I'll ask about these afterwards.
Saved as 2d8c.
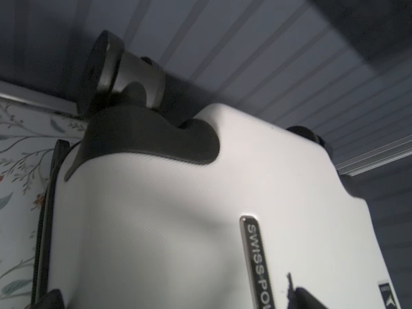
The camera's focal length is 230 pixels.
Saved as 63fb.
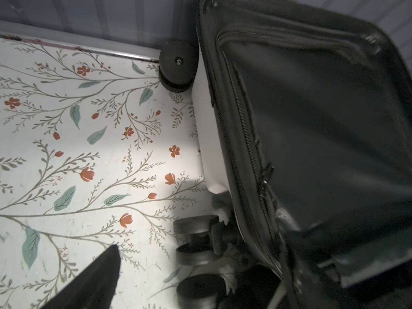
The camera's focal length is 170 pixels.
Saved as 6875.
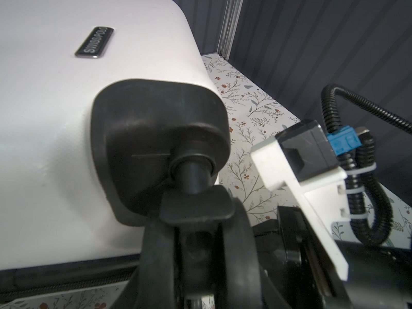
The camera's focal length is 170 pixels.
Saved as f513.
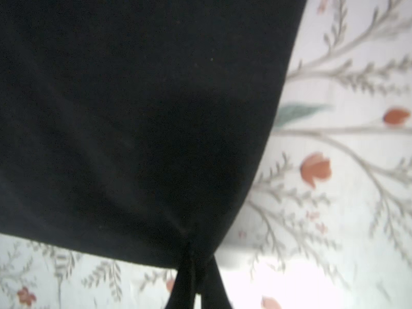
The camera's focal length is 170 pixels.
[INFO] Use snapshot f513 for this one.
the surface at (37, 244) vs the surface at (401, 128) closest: the surface at (401, 128)
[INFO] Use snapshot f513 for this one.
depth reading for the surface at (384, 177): 0.09 m
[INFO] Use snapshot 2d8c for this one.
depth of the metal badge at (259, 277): 0.13 m
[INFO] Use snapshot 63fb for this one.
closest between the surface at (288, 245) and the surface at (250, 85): the surface at (288, 245)
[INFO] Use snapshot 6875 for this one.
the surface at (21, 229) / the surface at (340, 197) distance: 0.18 m
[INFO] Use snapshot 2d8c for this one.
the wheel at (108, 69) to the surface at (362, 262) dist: 0.26 m
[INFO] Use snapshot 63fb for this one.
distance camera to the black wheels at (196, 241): 0.20 m
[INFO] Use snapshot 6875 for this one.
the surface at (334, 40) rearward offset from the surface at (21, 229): 0.35 m
